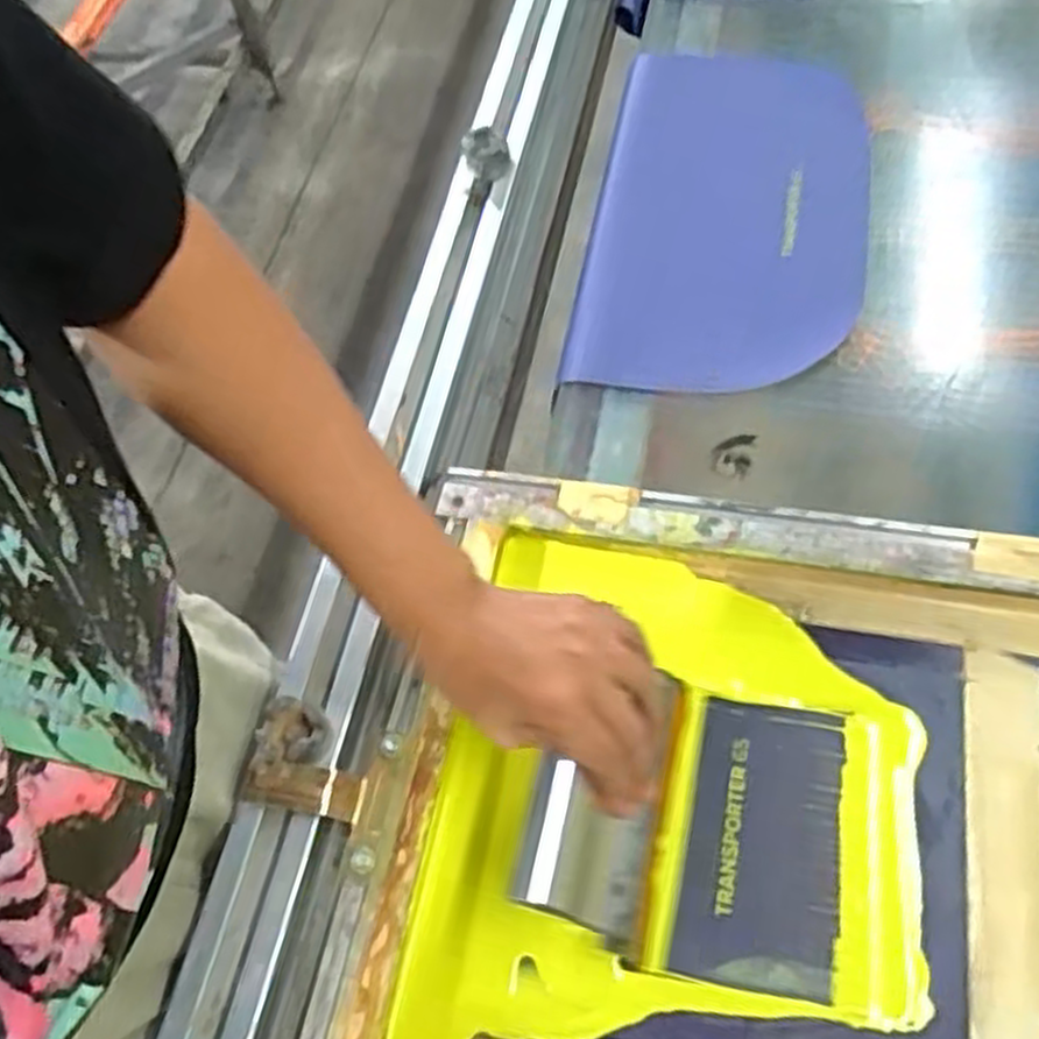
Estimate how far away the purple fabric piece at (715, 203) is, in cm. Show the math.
Edge pixels: (715, 55), (715, 393)
Physical size ≈ 35.6 cm
Size in the image = 393 − 55 = 338 px
Focal length ≈ 920 px
Distance from the camera = focal length × physical size ÷ size in the image = 920 × 35.6 ÷ 338 = 96.9 cm
